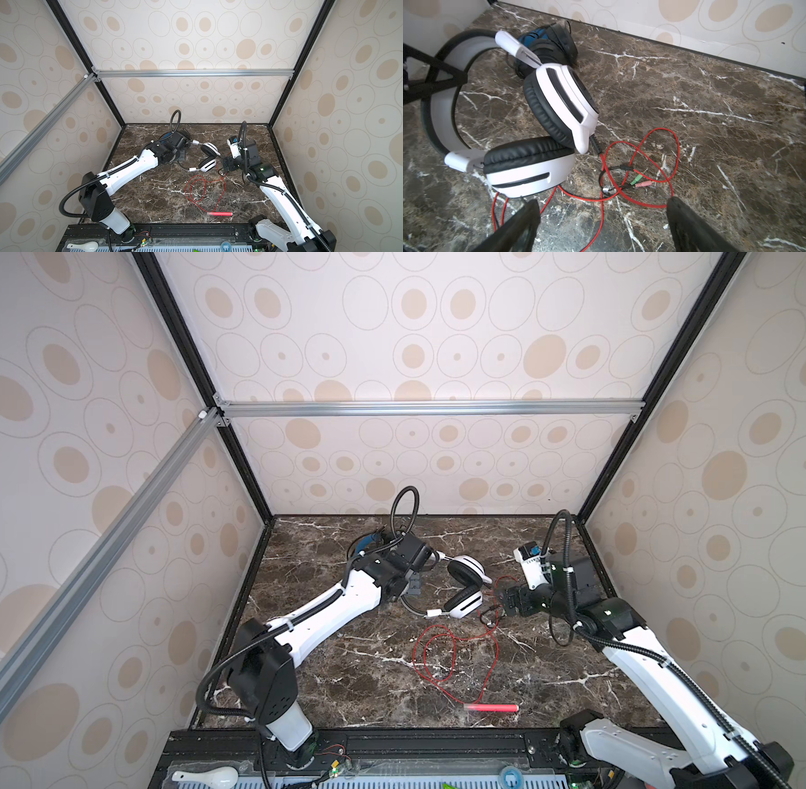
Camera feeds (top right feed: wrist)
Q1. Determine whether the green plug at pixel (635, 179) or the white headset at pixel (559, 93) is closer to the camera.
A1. white headset

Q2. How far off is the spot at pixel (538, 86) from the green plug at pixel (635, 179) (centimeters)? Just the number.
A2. 25

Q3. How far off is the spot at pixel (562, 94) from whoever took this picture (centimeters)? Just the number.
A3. 14

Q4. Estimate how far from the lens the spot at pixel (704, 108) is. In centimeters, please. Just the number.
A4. 36

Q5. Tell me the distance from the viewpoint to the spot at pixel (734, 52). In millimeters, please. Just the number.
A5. 424

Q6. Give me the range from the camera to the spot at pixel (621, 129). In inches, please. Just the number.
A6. 14

